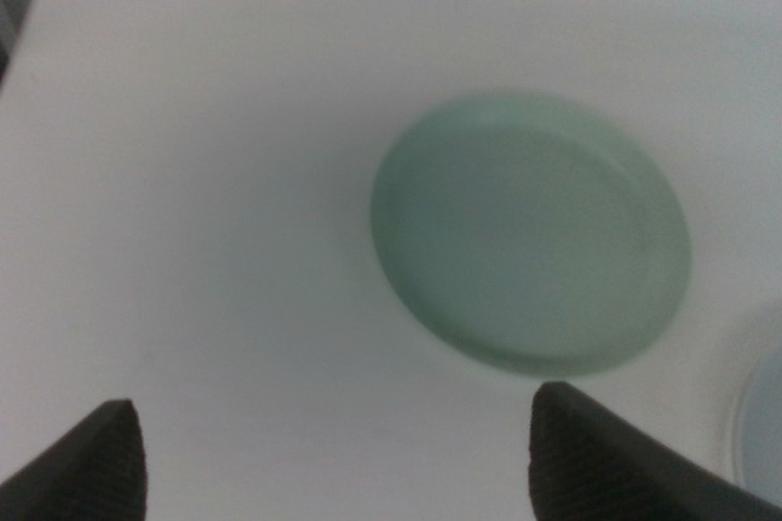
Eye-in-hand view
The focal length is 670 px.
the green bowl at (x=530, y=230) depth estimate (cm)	39.8
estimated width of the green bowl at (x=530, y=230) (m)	0.187
